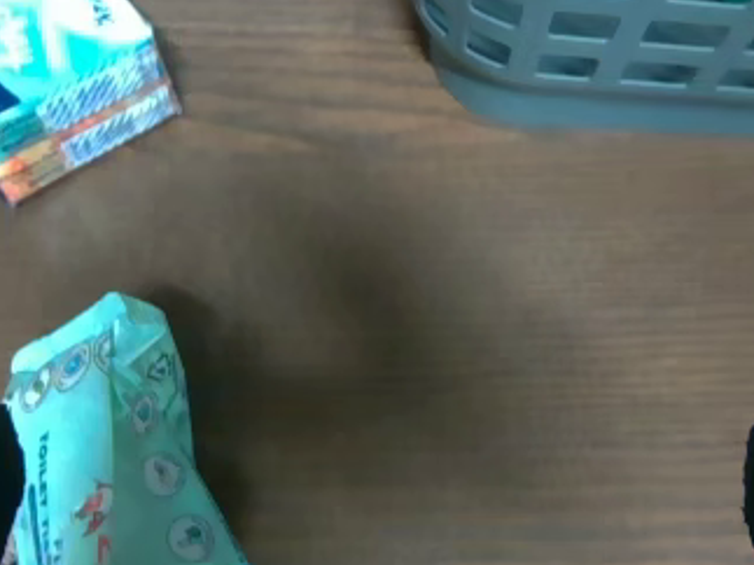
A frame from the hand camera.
From the fingertips, the distance to the small teal packet at column 110, row 463 comes to twelve centimetres.
